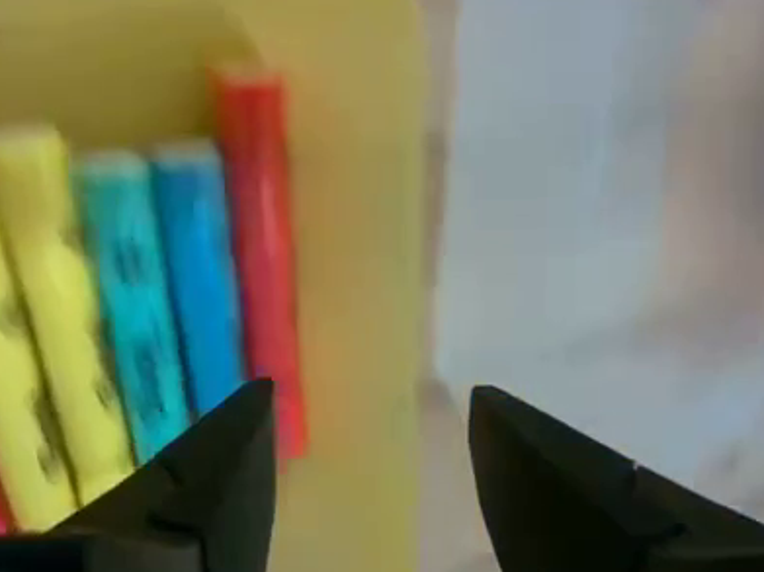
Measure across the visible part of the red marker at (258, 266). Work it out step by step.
Actual size ≈ 1.6 cm
Edges: (237, 268), (294, 264)
Apparent size = √((294 - 237)² + (268 - 264)²) = 57 px
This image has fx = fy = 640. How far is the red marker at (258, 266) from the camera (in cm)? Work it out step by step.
Depth = focal length · actual size / apparent size = 640 · 1.6 / 57 = 18.0 cm
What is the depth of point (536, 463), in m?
0.08
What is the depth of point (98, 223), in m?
0.15
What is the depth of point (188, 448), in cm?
7.9
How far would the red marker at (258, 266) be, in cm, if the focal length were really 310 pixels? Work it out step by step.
Depth = focal length · actual size / apparent size = 310 · 1.6 / 57 = 8.7 cm
